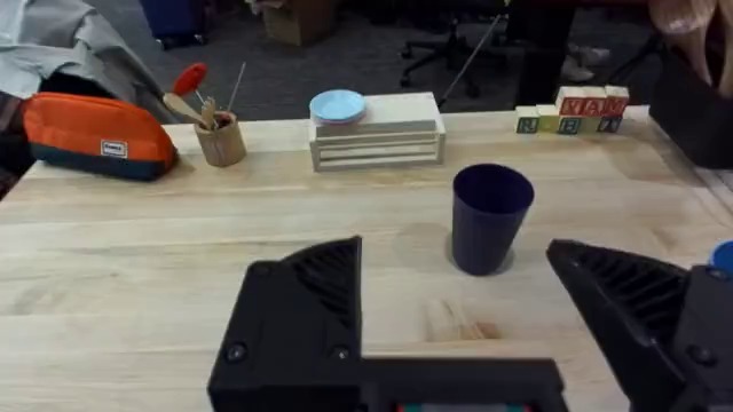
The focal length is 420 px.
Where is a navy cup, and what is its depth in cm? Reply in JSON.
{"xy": [491, 218], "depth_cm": 37.2}
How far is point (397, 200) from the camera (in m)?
0.542
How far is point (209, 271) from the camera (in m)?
0.470
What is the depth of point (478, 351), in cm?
39.1
